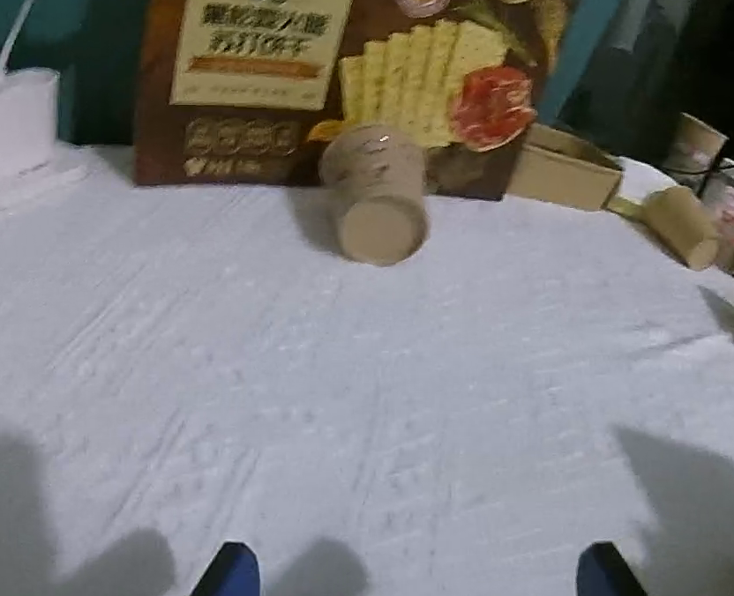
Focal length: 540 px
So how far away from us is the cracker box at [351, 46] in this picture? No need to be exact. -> About 36 centimeters.
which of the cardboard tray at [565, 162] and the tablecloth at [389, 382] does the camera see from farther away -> The cardboard tray.
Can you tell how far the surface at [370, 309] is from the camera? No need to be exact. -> About 30 centimeters.
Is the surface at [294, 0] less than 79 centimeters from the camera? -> Yep.
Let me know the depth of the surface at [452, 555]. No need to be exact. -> About 18 centimeters.
